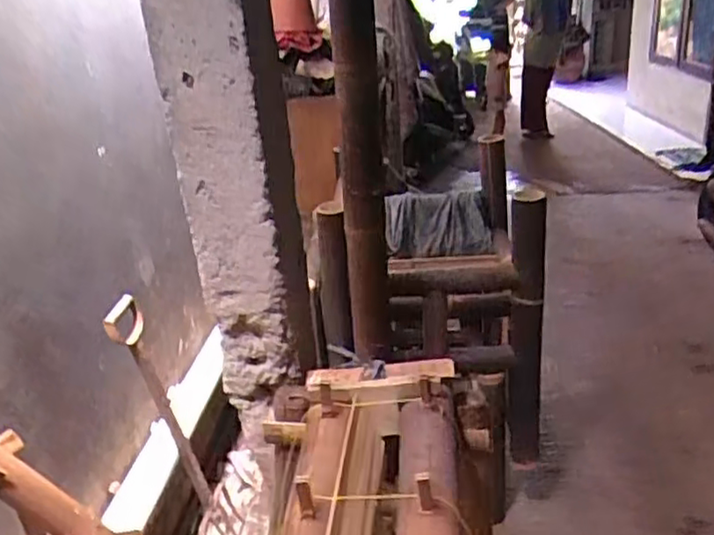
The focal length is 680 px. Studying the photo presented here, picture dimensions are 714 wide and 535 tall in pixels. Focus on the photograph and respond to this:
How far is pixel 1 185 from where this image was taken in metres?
1.316

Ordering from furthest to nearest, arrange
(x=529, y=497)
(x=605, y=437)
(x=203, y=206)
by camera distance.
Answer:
(x=605, y=437) → (x=529, y=497) → (x=203, y=206)

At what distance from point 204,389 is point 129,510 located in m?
0.430

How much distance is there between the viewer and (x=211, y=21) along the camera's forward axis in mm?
791

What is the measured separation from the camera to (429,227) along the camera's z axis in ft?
7.540

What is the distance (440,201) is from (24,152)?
48.76 inches

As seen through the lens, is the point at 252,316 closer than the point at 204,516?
Yes

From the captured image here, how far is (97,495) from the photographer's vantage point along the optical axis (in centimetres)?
170.4

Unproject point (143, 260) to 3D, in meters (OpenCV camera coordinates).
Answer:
(-0.643, -0.021, 2.055)

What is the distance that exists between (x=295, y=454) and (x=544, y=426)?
1.416 m

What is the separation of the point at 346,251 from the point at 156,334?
2.892ft

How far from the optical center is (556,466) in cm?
211.5

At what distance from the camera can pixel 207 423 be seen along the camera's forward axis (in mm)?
2258

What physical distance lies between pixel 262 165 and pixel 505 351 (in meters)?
1.031

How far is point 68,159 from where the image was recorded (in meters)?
1.502

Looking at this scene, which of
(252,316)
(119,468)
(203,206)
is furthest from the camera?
(119,468)

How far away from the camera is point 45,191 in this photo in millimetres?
1453

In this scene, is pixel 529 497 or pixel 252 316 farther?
pixel 529 497

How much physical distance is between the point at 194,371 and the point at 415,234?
2.802 ft

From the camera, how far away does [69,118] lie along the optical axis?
163.9 centimetres

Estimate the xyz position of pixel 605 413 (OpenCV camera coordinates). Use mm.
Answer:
(859, 505, 2333)

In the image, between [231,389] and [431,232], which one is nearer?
[231,389]

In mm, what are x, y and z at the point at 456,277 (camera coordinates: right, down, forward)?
(256, 25, 1737)
